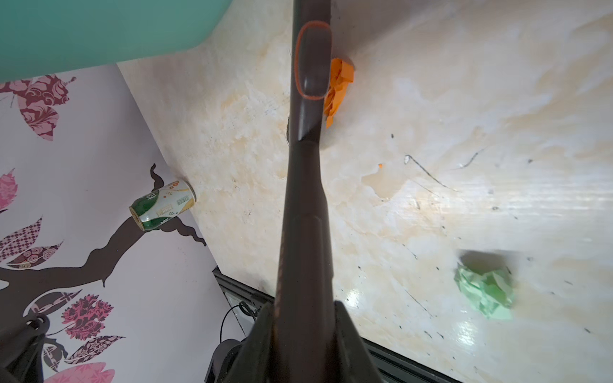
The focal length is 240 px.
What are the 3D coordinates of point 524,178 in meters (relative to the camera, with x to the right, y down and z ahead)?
(0.134, -0.008, 0.150)

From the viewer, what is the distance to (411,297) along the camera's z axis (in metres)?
0.254

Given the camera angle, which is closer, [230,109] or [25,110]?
[230,109]

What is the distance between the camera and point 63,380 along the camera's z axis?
506 millimetres

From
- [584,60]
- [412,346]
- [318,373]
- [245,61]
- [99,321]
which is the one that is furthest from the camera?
[99,321]

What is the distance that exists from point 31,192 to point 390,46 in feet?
2.291

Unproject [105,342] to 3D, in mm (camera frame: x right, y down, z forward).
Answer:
(-454, 318, 553)

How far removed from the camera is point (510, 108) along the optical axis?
0.456ft

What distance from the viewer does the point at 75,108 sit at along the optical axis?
523mm

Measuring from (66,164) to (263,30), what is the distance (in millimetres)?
571

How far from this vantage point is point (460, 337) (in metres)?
0.237

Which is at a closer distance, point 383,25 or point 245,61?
point 383,25

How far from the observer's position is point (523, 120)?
0.138 m

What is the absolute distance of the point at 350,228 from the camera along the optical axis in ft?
0.878

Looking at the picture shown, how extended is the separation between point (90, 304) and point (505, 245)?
0.744 metres

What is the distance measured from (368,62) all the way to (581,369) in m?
0.255

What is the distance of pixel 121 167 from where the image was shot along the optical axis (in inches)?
22.86

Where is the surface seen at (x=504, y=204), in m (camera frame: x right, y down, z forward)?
(0.132, 0.008, 0.163)

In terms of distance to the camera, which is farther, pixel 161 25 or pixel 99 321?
pixel 99 321

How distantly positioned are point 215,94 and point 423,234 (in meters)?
0.299

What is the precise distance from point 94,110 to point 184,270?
433mm

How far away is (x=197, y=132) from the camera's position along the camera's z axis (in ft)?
1.329

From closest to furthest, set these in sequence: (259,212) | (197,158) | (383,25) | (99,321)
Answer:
(383,25)
(259,212)
(197,158)
(99,321)
